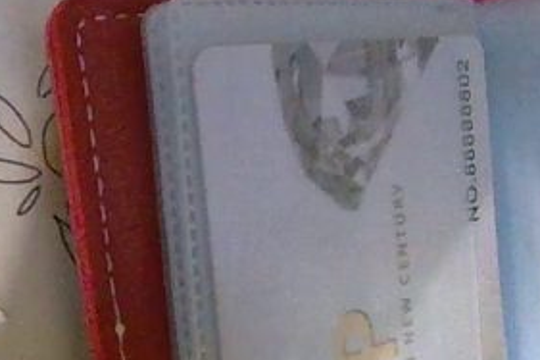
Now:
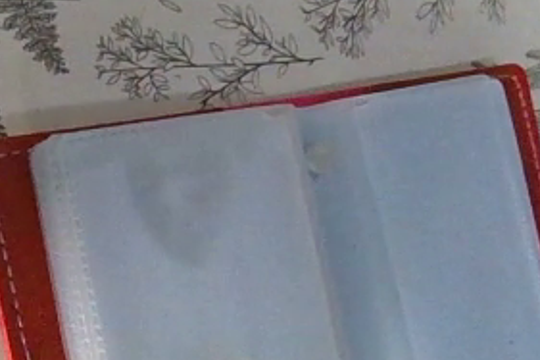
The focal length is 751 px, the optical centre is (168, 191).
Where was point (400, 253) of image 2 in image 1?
out of view
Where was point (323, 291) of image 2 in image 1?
[496, 258]
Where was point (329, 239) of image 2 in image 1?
[503, 188]
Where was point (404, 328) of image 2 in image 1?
out of view
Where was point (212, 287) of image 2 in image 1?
[364, 243]
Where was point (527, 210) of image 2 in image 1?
out of view
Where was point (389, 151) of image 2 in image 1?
out of view
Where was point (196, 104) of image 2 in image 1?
out of view
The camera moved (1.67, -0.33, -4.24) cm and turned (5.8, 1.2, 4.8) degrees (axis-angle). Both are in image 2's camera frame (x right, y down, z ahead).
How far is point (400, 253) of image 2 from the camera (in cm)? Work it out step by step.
Match in image 1: out of view, so can't triangulate
Depth ≈ 17.3 cm
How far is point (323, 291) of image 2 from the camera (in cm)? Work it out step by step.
Match in image 1: (496, 258)
Lens distortion: small
Corrected for the turn = (496, 258) rotated by (-5.8, -1.2, -4.8) degrees = (489, 307)
Disparity in x = 489 - 323 = 166 px
Pixels from centre = 489 - 168 = 321 px
Depth = (focal length * move right - pixels from centre * move ahead) / disparity = (751 * 1.67 - 321 * (-4.24)) / 166 = (1254.17 - (-1361.04)) / 166 = 2615.21 / 166 = 15.8 cm
